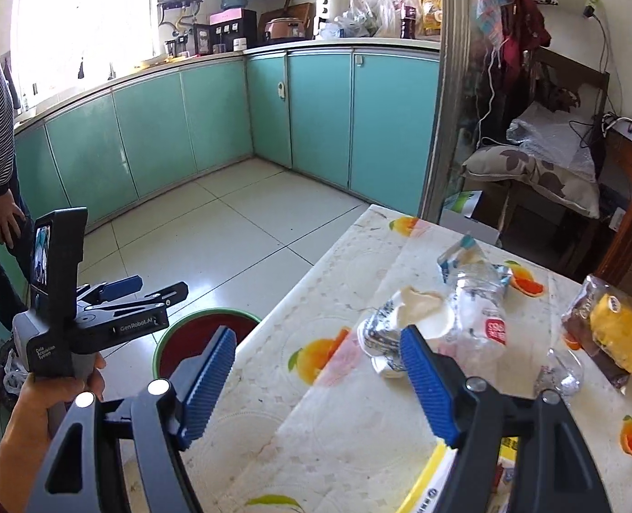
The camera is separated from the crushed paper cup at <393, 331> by 18.5 centimetres.
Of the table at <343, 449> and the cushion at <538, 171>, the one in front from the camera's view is the table.
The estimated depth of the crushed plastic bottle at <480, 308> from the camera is 21.1 centimetres.
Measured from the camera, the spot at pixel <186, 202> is 139.3 centimetres away.
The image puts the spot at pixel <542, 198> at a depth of 104.3 centimetres.
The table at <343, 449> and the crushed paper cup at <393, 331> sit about 10.3 centimetres from each other.
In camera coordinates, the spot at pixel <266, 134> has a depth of 159.2 centimetres.
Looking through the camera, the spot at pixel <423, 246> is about 35.9 centimetres away.
